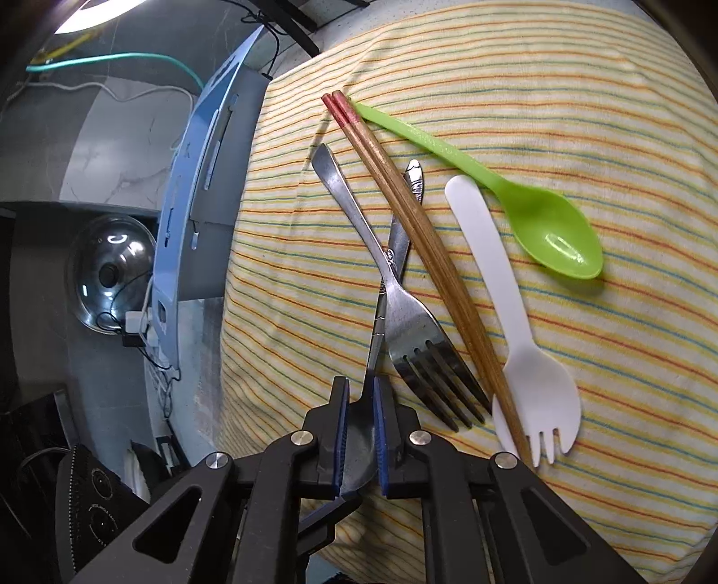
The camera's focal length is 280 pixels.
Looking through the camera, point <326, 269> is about 0.15 meters away.
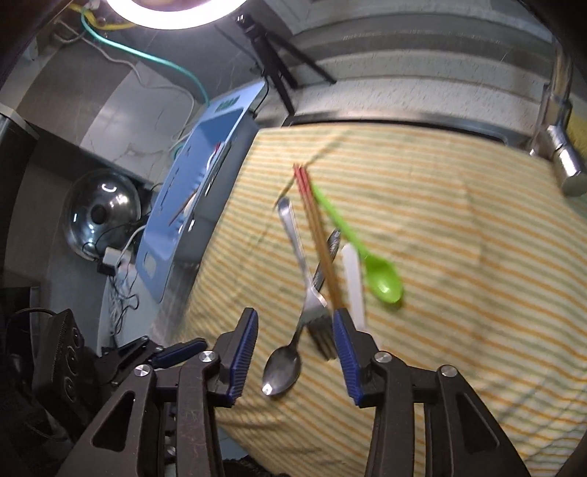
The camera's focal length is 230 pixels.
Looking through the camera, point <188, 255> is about 0.30 meters away.
